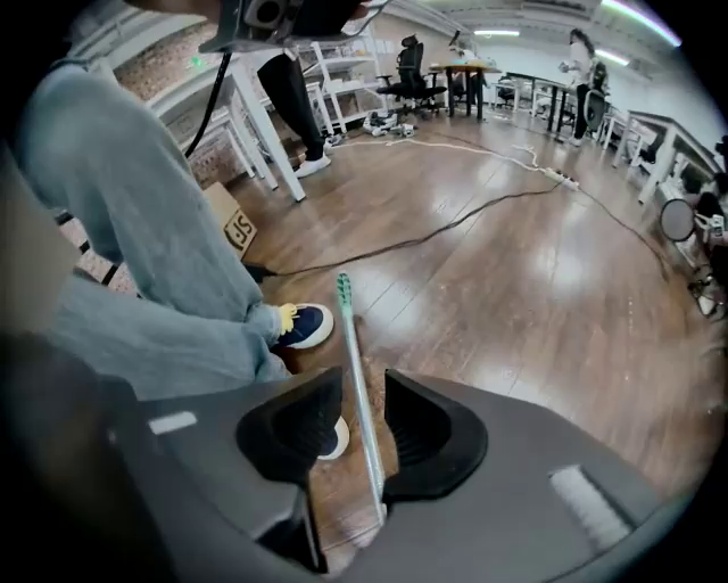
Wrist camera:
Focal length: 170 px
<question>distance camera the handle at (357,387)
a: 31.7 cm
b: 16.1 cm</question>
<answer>a: 31.7 cm</answer>
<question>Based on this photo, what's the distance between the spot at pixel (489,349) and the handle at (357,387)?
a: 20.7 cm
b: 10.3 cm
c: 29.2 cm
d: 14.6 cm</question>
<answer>c: 29.2 cm</answer>
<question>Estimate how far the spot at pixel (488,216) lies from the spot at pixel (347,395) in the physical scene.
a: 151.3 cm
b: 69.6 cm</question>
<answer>b: 69.6 cm</answer>
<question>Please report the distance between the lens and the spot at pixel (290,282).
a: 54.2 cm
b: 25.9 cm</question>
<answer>a: 54.2 cm</answer>
